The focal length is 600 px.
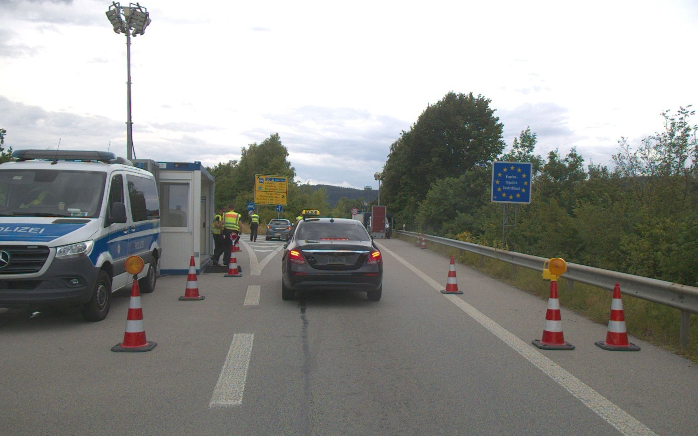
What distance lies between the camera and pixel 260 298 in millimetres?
11232

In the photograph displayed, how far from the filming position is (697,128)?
54.1 ft

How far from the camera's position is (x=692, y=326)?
299 inches

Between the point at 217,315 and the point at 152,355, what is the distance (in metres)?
2.57

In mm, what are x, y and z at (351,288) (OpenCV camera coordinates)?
(53, 1124, 10055)

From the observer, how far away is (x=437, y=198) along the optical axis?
34.6m

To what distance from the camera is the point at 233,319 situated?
8929mm

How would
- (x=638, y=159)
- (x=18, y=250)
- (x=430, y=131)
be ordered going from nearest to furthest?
(x=18, y=250) < (x=638, y=159) < (x=430, y=131)

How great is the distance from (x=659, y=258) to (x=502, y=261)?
645 cm

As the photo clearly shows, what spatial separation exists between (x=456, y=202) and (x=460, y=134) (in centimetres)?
1836

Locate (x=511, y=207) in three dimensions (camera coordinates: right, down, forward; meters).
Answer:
(6.95, -0.44, 25.64)

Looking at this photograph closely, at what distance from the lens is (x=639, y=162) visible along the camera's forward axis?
17303 millimetres

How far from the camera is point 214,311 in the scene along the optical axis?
9.81 metres

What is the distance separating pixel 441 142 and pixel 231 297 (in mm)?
41349

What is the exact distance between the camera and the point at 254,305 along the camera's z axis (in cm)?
1036

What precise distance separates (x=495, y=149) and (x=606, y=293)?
42.0m

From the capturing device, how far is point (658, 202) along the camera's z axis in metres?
16.9

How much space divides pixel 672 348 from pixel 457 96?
46963 mm

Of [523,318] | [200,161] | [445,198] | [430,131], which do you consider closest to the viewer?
[523,318]

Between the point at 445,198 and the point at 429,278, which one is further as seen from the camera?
the point at 445,198

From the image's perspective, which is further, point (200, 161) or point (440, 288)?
point (200, 161)

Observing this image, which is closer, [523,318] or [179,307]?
[523,318]

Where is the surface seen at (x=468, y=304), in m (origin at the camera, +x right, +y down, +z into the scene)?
(2.16, 1.48, 10.79)
